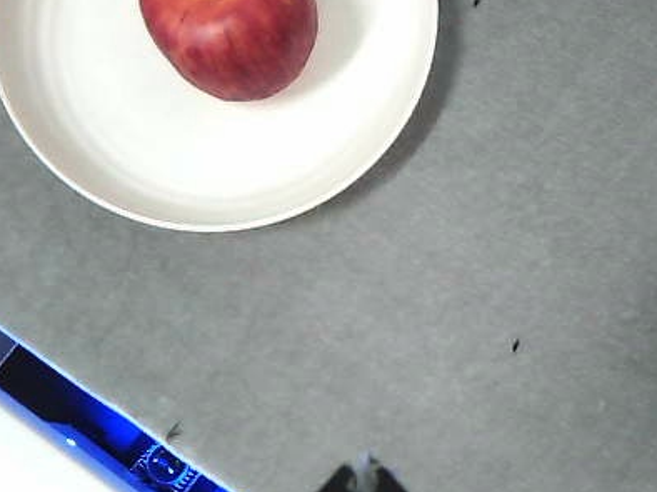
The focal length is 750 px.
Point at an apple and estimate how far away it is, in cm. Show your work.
Location: (229, 4)
Edges: (144, 19), (317, 19)
Size in pixels = 317 - 144 = 173 px
Physical size ≈ 7.0 cm
Depth = focal length × physical size / size in pixels = 750 × 7.0 / 173 = 30.3 cm
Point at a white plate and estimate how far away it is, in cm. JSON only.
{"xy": [162, 154], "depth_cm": 34.8}
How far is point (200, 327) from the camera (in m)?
0.349
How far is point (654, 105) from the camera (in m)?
0.355
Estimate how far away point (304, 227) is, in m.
0.353
